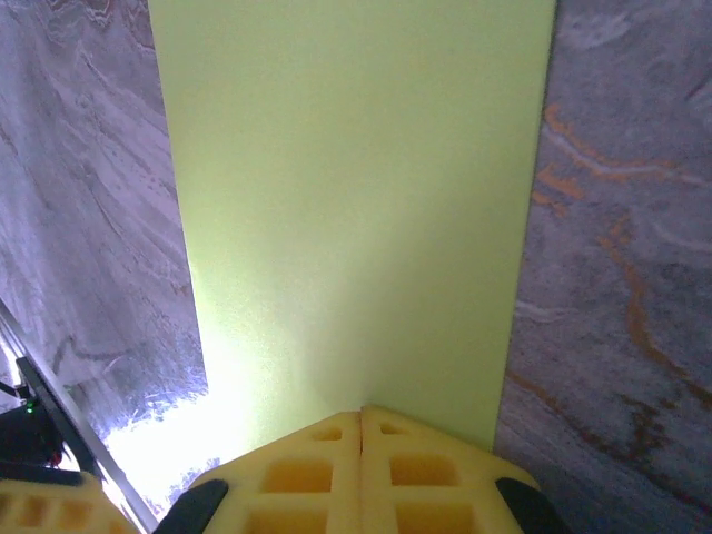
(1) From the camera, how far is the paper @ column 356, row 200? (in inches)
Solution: 3.2 inches.
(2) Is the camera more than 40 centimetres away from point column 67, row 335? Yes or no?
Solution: no
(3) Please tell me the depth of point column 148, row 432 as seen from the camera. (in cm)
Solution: About 21.4 centimetres from the camera.
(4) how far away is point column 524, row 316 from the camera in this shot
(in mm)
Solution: Somewhere near 64 millimetres.
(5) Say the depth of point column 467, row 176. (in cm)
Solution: The camera is 6.4 centimetres from point column 467, row 176.
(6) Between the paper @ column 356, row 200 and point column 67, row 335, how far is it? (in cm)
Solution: About 29.3 centimetres, straight-line.
